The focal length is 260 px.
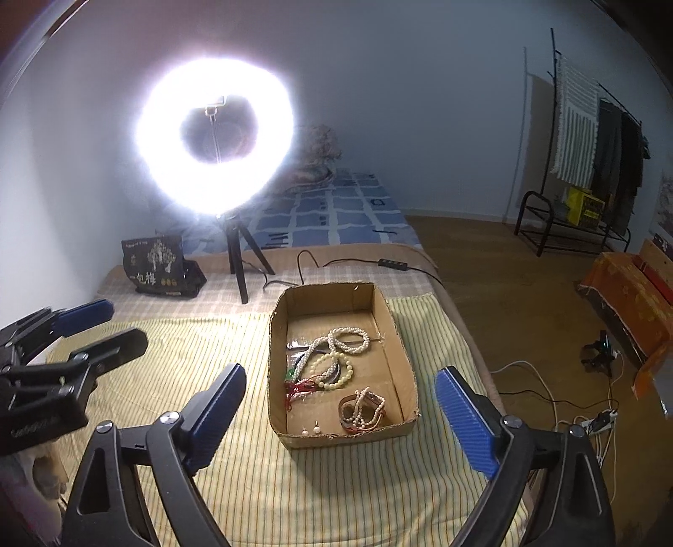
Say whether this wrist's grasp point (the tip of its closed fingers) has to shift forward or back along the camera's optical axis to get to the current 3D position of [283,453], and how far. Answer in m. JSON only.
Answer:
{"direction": "forward", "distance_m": 0.147}

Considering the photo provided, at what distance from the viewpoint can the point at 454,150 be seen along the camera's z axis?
1.497 m

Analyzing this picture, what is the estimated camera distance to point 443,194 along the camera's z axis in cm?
171.5

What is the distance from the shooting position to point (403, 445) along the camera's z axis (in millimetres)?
282

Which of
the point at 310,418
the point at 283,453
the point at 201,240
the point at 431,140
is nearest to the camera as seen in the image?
the point at 283,453

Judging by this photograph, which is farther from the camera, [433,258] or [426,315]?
[433,258]

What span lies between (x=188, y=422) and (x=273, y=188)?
4.083 ft

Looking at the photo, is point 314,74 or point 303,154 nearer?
point 303,154

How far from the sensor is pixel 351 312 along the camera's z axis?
0.472m

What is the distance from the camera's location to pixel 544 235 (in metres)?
1.262

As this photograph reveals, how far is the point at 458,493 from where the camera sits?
0.711 ft

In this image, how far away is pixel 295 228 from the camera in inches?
33.08

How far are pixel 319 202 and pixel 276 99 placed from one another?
0.726 m

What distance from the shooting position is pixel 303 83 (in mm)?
1231

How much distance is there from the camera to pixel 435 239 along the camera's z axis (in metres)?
1.499

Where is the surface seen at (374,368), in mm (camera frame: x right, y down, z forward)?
(54, 115, 379)

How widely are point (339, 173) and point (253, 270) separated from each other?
1154 mm

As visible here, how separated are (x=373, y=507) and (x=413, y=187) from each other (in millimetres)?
1846

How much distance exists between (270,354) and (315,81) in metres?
1.679

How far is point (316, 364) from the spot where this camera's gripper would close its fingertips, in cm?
25.2

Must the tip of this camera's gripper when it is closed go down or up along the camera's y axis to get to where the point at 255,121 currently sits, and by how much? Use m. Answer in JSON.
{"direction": "up", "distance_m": 0.323}

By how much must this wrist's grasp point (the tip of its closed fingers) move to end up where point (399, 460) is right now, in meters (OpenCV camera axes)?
(0.074, 0.171, 0.136)

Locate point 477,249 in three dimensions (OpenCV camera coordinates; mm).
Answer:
(845, -263, 1405)

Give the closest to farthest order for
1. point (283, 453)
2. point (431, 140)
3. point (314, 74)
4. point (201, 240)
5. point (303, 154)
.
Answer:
point (283, 453) < point (201, 240) < point (303, 154) < point (314, 74) < point (431, 140)

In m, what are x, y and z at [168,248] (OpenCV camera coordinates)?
(-0.377, -0.097, 0.478)

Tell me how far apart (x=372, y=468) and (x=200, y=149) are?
570 millimetres
